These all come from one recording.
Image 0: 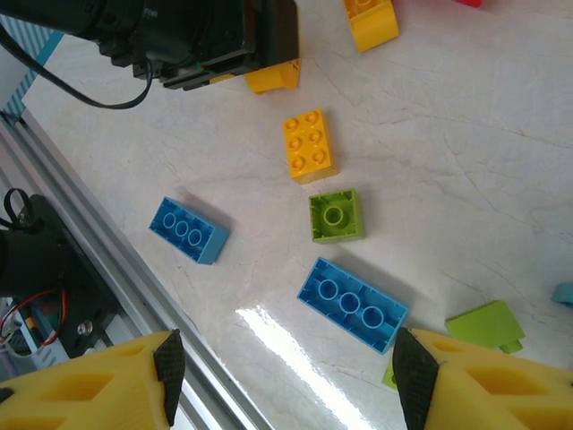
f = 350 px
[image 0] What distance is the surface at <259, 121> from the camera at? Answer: 30 centimetres
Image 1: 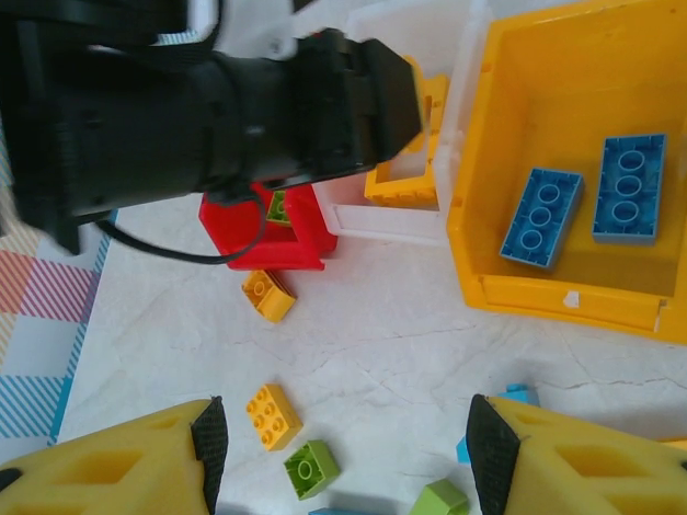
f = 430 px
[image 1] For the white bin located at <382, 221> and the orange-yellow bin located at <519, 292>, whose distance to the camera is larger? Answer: the white bin
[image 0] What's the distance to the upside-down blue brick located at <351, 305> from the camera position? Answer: 22 centimetres
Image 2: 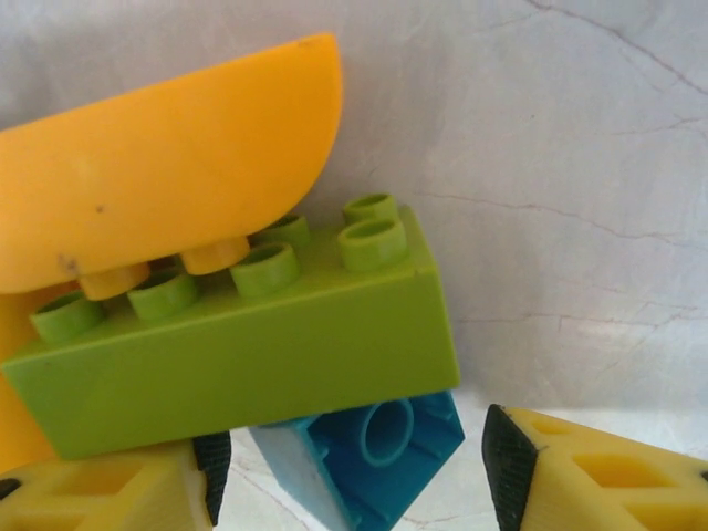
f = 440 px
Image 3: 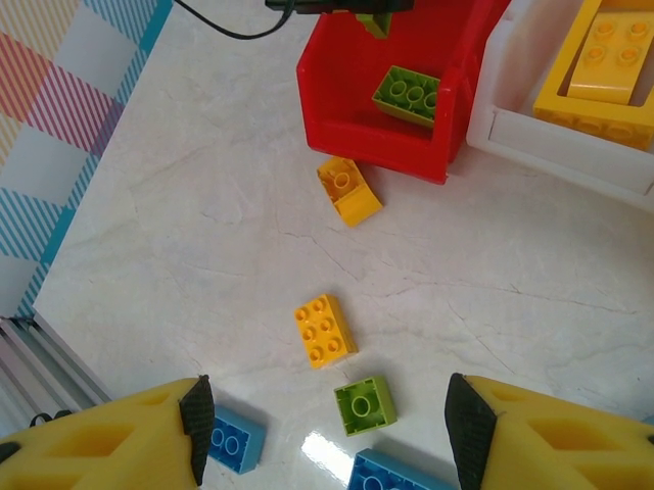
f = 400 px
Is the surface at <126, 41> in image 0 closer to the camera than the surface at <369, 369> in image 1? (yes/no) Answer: yes
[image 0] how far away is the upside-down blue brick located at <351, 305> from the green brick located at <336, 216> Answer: 6 centimetres
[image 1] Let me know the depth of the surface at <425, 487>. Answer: 27 centimetres
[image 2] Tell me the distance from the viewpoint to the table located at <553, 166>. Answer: 8 centimetres
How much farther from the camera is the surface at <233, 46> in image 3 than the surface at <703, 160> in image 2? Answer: 38 centimetres
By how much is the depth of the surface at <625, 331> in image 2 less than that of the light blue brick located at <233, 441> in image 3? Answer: 22 centimetres
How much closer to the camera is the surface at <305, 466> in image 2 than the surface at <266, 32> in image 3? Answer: 33 centimetres
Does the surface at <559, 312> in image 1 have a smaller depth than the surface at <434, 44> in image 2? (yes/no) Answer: no
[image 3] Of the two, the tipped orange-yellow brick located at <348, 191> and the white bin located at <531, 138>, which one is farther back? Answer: the tipped orange-yellow brick
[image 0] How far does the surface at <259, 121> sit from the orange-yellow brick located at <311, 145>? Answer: 7 centimetres
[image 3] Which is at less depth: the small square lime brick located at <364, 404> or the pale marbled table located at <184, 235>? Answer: the small square lime brick
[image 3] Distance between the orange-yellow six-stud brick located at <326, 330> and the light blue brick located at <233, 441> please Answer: 12 centimetres
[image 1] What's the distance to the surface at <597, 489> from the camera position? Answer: 6 centimetres
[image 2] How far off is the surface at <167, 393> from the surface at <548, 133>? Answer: 8 centimetres
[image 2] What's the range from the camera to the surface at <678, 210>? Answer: 8 centimetres
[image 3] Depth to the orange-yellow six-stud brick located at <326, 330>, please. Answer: 29 centimetres
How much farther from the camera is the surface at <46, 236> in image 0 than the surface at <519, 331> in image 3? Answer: 12 centimetres
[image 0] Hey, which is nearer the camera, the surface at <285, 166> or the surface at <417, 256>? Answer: the surface at <417, 256>
